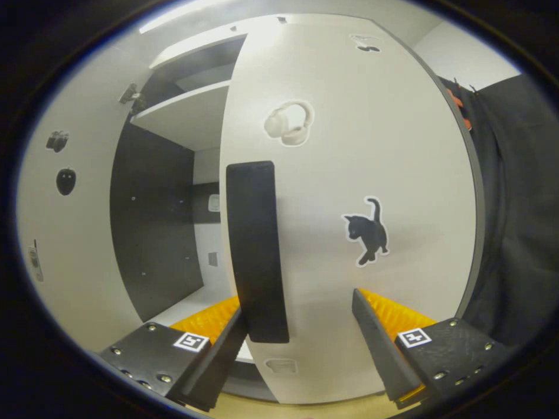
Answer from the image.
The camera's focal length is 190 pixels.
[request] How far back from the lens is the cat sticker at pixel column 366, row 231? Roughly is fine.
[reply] 132mm
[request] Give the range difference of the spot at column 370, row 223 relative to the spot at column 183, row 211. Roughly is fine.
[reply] -306mm
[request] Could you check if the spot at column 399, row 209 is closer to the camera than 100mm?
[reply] no
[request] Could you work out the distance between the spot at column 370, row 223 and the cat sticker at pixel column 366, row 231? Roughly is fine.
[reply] 8mm
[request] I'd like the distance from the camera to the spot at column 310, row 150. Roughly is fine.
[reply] 138mm
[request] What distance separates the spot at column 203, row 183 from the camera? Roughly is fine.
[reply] 476mm
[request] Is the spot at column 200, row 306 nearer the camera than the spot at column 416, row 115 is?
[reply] no
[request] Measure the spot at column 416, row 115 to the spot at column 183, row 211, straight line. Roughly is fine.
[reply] 501mm
